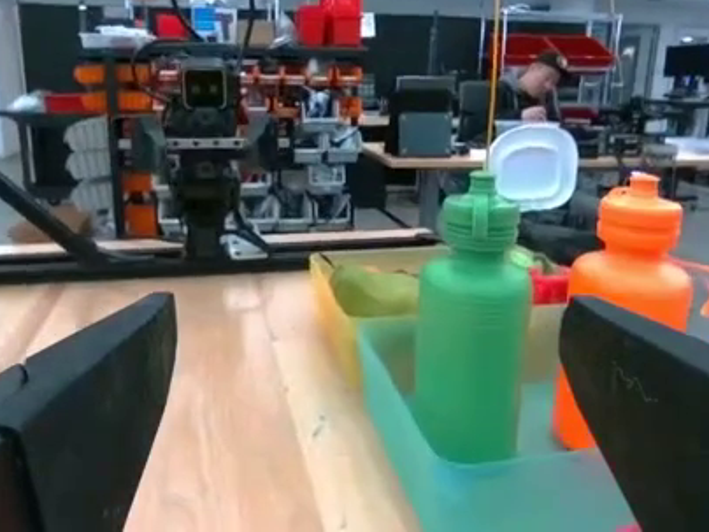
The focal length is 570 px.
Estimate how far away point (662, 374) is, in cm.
7.8
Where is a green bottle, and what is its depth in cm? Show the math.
Location: (476, 288)
Opposite edges: (417, 314), (528, 321)
Apparent size = sqrt((528 - 417)^2 + (321 - 314)^2) = 111 px
True size: about 6.8 cm
Distance = focal length * true size / apparent size = 570 * 6.8 / 111 = 34.9 cm
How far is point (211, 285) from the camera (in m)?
0.723
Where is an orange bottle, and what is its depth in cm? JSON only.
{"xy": [629, 274], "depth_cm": 35.6}
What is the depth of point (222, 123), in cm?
58.9
